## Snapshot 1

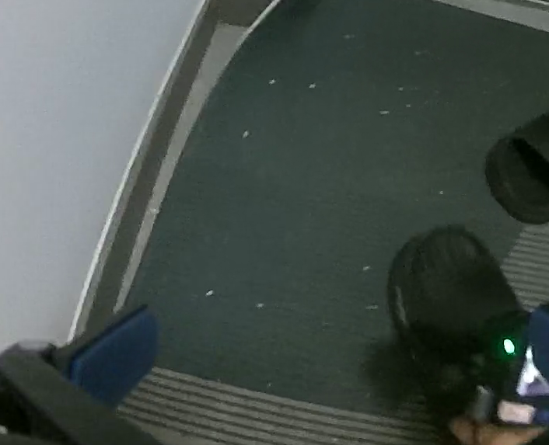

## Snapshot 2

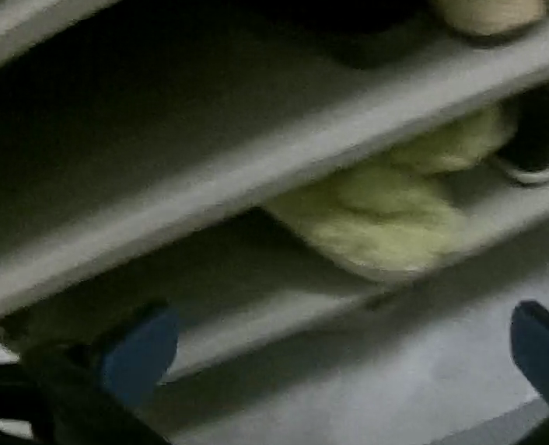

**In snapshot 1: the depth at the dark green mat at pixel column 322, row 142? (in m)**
Looks like 0.693 m.

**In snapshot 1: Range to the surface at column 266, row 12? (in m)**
Depth: 0.738 m.

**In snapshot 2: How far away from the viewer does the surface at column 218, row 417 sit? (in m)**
Looks like 0.691 m.

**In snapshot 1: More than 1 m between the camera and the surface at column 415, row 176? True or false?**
False

